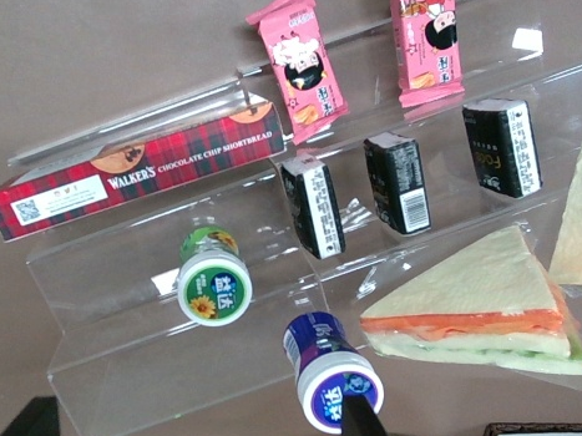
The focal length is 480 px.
How far is the blue-capped pot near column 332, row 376 laterally from where the fingertips are? Answer: 7.1 cm right
Along the approach direction, how far must the gripper still advance to reach the blue-capped pot? Answer: 14.6 cm
